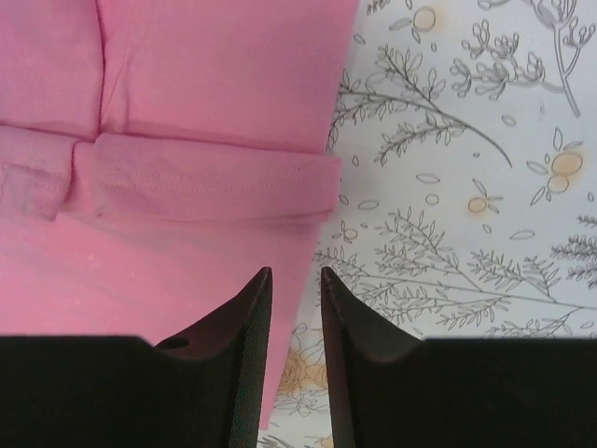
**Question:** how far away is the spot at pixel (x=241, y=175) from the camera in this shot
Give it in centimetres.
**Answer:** About 17.4 cm from the camera.

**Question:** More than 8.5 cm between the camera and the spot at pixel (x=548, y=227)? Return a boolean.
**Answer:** True

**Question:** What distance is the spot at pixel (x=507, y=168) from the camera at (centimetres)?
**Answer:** It's 17.4 cm away.

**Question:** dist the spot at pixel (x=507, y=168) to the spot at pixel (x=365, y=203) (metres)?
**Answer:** Around 0.069 m.

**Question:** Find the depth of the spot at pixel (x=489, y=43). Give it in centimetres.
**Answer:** Estimated at 15.4 cm.

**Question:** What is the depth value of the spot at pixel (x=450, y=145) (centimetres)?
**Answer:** That's 17.3 cm.

